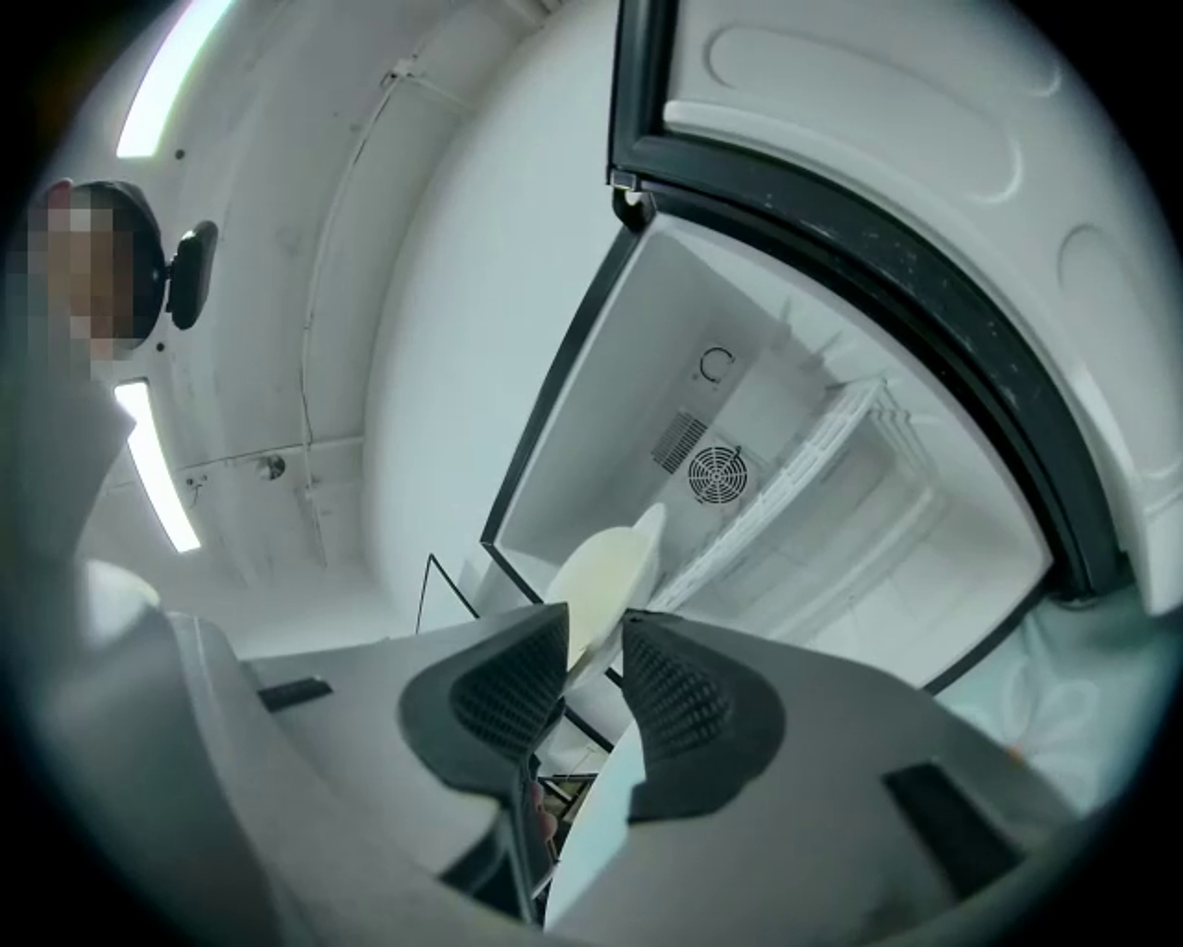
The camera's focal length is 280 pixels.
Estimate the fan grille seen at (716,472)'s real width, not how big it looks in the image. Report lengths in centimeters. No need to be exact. It measures about 8 centimeters.
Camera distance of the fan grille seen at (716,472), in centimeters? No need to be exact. I'd estimate 36 centimeters.
